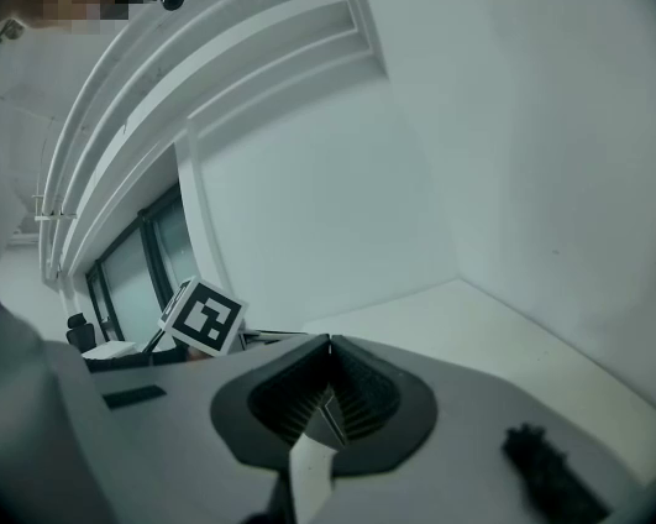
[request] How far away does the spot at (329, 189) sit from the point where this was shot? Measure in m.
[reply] 0.640 m
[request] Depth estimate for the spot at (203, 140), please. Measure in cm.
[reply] 71.0 cm
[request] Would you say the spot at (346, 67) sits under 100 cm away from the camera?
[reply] Yep
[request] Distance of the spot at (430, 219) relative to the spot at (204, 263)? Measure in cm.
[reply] 93.5 cm
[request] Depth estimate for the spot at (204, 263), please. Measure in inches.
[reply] 29.4 in
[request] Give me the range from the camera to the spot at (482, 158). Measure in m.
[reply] 0.289 m
